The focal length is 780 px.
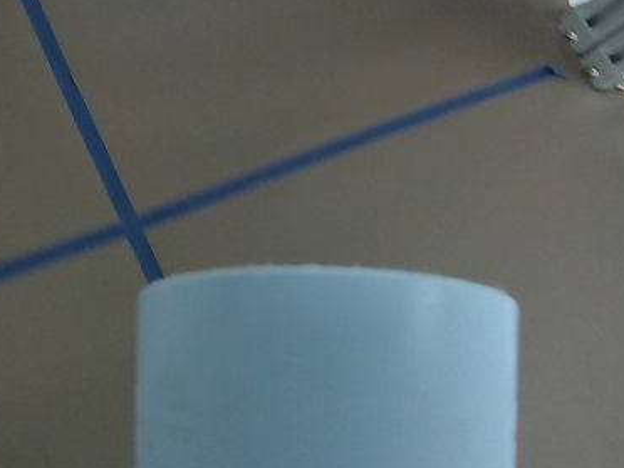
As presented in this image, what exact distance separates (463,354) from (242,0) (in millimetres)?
426

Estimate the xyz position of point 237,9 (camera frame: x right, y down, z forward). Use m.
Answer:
(-0.048, -0.145, 0.493)

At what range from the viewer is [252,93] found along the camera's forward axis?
0.477m

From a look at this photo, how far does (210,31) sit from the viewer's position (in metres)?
0.479

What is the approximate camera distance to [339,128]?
1.624 feet

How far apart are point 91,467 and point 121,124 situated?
0.186 meters

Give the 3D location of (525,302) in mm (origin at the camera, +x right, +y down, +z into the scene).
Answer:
(135, 43, 510)

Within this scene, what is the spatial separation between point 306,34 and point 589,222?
235 mm

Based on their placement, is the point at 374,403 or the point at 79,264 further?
the point at 79,264

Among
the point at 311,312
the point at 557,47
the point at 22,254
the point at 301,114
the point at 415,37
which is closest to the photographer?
the point at 311,312

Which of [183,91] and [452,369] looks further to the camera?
[183,91]

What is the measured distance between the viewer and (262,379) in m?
0.103

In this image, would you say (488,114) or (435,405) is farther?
(488,114)

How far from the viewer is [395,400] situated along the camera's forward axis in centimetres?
10.4

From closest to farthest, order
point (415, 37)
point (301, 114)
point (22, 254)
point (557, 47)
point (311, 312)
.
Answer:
point (311, 312)
point (22, 254)
point (301, 114)
point (415, 37)
point (557, 47)

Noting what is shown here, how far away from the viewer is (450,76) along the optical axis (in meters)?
0.548

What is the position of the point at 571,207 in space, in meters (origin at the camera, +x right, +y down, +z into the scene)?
(0.178, -0.019, 0.552)

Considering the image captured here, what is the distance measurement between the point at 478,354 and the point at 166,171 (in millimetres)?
344

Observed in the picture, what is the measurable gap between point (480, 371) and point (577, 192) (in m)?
0.478

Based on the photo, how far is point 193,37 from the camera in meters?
0.473

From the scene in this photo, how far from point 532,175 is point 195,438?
18.76 inches

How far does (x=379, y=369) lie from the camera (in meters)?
0.103

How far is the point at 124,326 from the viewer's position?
399 millimetres
